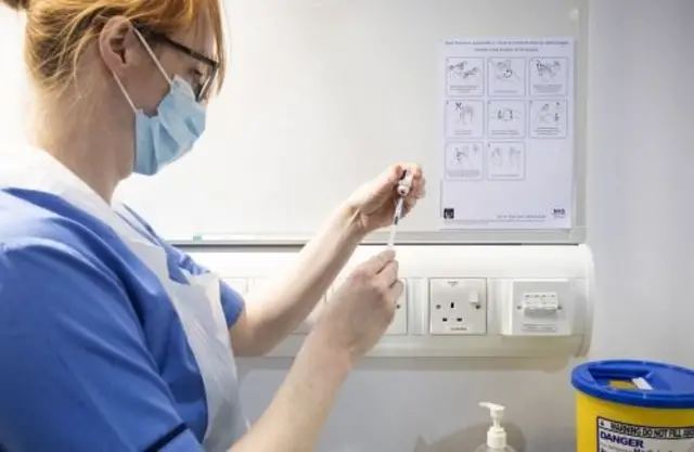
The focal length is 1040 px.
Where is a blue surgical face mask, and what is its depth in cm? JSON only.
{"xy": [166, 124], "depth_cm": 129.0}
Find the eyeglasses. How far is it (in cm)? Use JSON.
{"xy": [193, 54], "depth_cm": 127.7}
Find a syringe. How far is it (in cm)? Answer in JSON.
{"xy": [399, 205], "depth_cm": 149.3}
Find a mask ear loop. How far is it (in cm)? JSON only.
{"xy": [155, 62], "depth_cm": 124.9}
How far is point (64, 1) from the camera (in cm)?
120.0
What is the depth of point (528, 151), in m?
1.610
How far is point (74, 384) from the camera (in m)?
1.060
